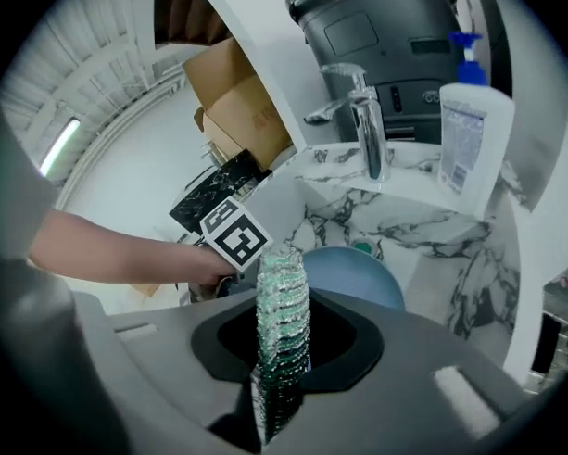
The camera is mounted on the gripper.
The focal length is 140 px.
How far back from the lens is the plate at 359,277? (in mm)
Around 235 mm.
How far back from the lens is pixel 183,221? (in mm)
Around 594 mm.
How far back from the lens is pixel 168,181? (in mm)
Around 1635 mm.
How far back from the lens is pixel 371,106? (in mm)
Around 125 mm.
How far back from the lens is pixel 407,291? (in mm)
Around 180 mm.
